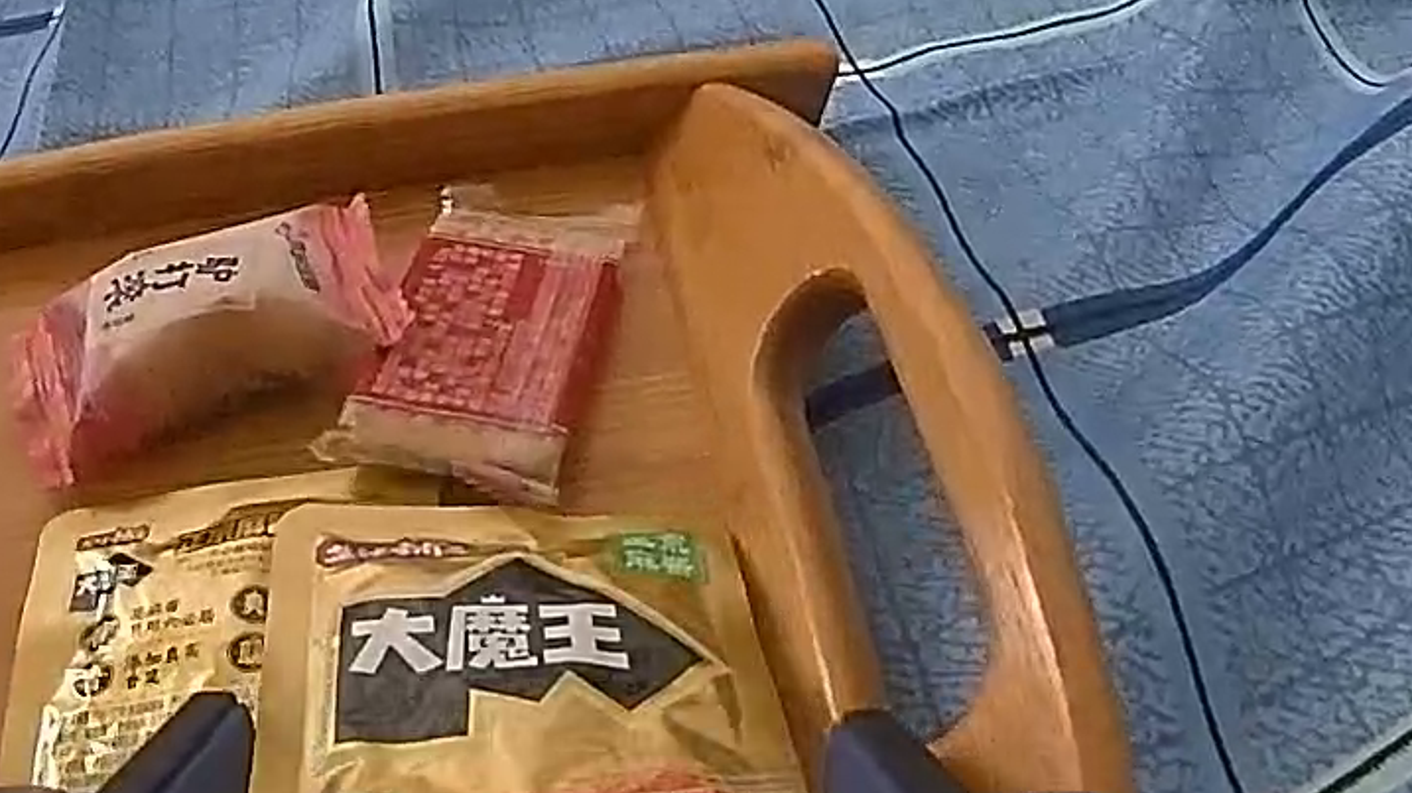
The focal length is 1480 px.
<question>After img = np.fliplr(img), which side of the red cracker packet at pixel (491, 345) is the gold pouch on, right or left?</question>
<answer>Right</answer>
<question>A vertical line sweeps across the photo from left to right. Which does it reach last, the red cracker packet at pixel (491, 345) or the gold pouch?</question>
<answer>The red cracker packet</answer>
<question>If a waterline drawn on the image rose steadily from its bottom edge, which of the gold pouch or the red cracker packet at pixel (491, 345) would it reach last?</question>
<answer>The red cracker packet</answer>
